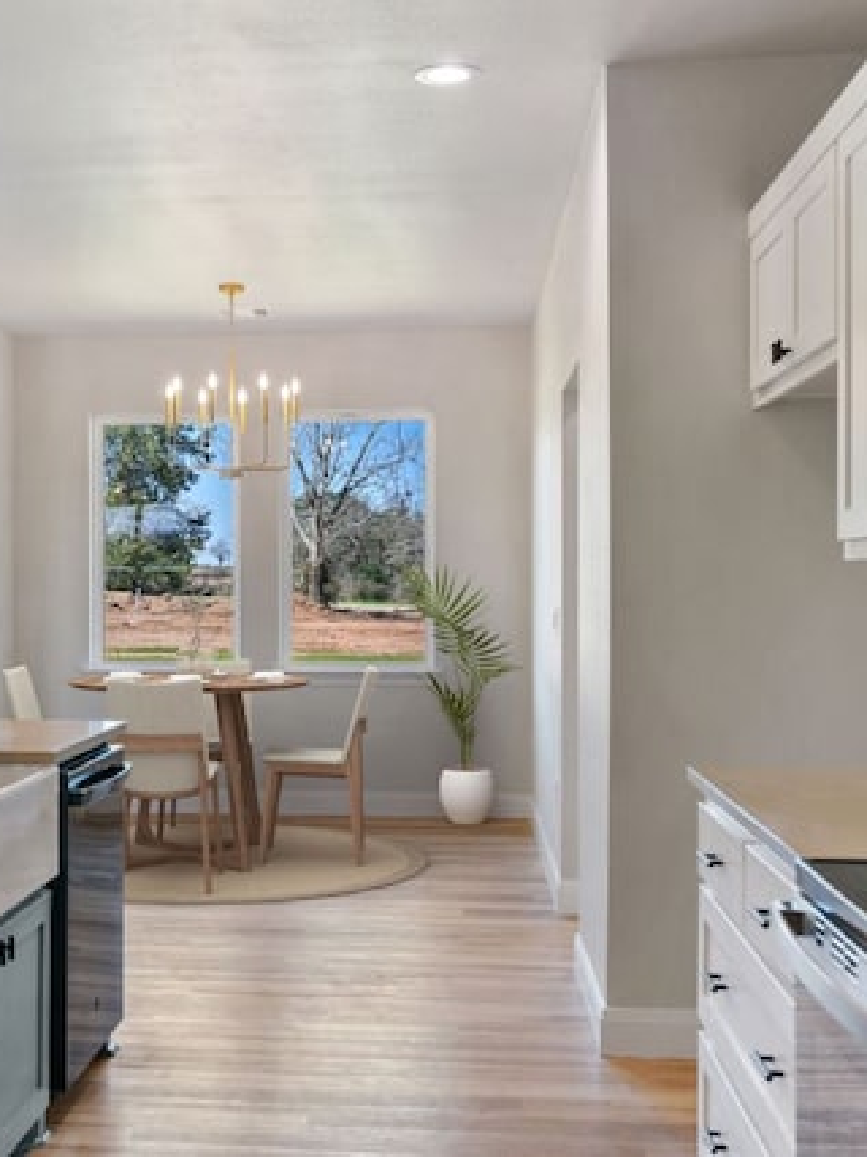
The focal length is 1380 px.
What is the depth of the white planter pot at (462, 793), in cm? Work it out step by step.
Edges: (466, 767), (466, 825)
Actual span ≈ 29.6 cm
Apparent span = 825 − 767 = 58 px
Depth = focal length × actual span ÷ apparent span = 1380 × 29.6 ÷ 58 = 704.3 cm
